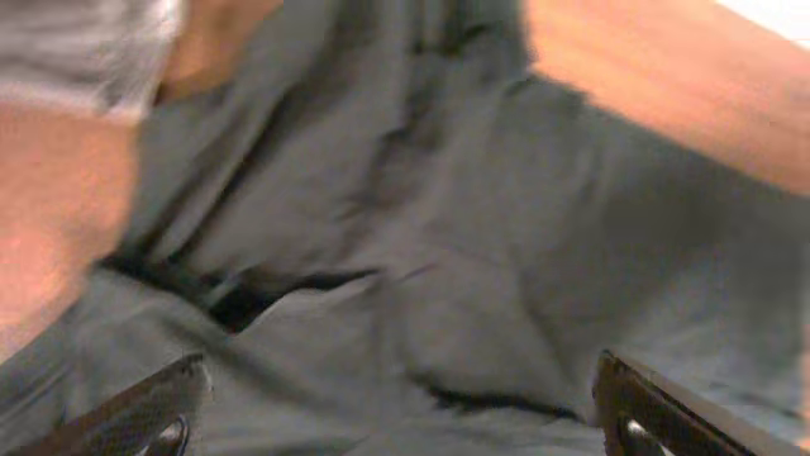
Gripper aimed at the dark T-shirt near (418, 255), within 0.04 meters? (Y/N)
N
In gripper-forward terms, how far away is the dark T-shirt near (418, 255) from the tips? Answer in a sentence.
The approach-axis offset between the TCP and the dark T-shirt near (418, 255) is 19.1 centimeters.
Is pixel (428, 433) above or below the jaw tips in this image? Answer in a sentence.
Pixel (428, 433) appears below the jaw tips in the image.
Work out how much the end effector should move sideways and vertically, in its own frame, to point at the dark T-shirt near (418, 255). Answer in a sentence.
The in-plane displacement from the gripper axis to the dark T-shirt near (418, 255) amounts to 0.9 centimeters to the right and 7.7 centimeters down.
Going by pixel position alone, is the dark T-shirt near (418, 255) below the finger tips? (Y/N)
N.
